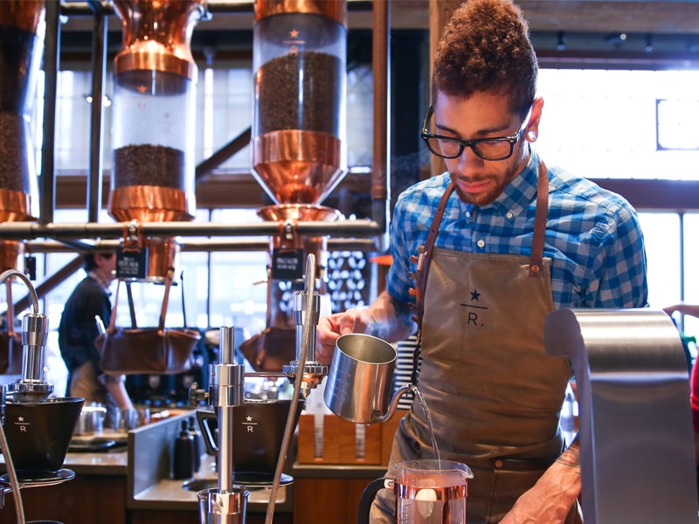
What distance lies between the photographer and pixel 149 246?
2033 millimetres

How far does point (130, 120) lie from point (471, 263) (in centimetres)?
115

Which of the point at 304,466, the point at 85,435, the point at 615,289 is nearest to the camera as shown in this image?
the point at 615,289

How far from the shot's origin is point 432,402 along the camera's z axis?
1518 mm

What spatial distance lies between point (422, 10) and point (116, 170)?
476cm

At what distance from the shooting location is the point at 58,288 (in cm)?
835

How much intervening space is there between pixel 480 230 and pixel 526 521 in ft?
2.10

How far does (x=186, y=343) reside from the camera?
2.05 meters

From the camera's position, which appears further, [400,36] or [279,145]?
[400,36]

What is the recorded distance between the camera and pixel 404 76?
7523 mm

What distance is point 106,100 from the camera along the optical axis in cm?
787

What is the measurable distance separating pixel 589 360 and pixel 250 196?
7261 millimetres

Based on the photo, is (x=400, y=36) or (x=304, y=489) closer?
(x=304, y=489)

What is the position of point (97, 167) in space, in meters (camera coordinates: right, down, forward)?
(-0.72, -0.27, 2.21)

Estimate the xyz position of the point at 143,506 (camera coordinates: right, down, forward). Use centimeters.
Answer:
(-70, 83, 261)

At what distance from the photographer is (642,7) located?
5.92 m

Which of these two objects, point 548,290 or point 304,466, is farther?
point 304,466

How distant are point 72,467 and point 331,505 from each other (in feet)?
2.90

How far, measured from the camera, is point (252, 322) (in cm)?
831

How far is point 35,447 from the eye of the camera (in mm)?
1141

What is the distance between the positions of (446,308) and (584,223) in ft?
1.00

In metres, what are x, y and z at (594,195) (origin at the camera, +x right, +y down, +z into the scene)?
(0.45, -0.12, 1.42)

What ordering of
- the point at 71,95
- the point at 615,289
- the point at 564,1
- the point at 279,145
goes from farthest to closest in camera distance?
the point at 71,95 > the point at 564,1 > the point at 279,145 > the point at 615,289
